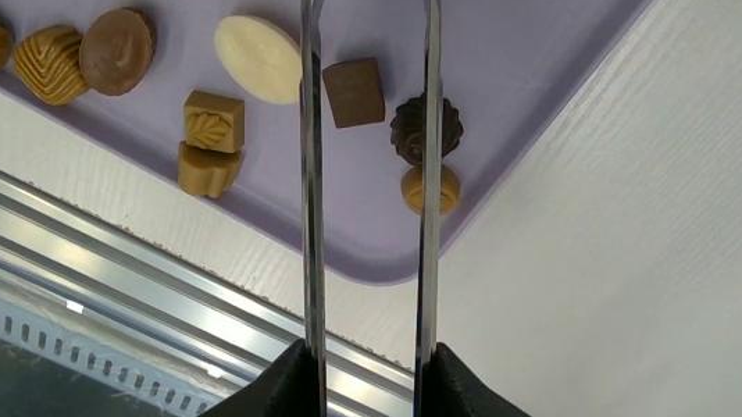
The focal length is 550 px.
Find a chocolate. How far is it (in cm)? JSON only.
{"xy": [117, 53], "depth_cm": 20.9}
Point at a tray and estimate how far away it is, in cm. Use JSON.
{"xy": [534, 18], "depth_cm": 19.8}
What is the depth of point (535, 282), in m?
0.27
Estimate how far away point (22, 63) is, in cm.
21.7
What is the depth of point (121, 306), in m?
0.32
